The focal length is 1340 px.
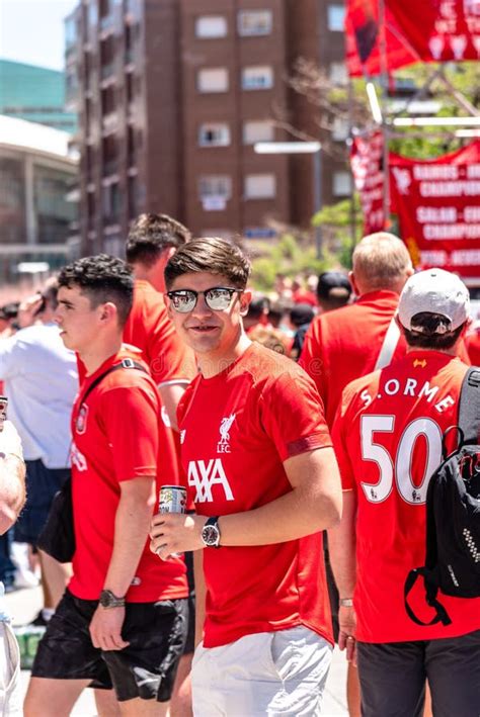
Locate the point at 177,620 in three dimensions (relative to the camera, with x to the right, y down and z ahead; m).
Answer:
(-0.21, 0.90, 4.61)

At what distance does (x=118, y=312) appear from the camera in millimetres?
4836

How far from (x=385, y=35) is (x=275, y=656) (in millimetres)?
9810

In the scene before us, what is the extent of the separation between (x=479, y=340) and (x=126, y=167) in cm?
6891

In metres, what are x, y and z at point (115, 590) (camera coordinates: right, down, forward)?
(-0.41, 0.76, 4.39)

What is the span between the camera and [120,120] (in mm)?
75250

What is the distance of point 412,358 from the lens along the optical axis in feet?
13.6

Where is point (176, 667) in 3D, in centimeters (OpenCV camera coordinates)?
(-22, 108, 466)

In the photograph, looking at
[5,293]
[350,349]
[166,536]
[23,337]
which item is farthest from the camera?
[5,293]

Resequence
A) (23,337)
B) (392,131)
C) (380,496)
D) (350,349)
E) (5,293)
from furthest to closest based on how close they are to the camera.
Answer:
(5,293) → (392,131) → (23,337) → (350,349) → (380,496)

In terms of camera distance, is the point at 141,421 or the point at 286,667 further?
the point at 141,421

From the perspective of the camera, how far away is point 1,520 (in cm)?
331

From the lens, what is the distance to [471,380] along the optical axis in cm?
398

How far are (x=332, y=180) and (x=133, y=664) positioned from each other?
63620mm

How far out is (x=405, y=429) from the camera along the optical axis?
13.2 feet

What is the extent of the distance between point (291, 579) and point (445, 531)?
0.53 meters

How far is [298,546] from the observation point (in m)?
3.57

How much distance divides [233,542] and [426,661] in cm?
87

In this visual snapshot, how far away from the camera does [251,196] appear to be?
6894 cm

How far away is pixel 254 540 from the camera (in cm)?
344

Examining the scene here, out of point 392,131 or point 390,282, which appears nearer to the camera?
point 390,282

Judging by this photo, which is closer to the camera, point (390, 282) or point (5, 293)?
point (390, 282)

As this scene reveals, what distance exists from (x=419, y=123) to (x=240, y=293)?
9.17 metres
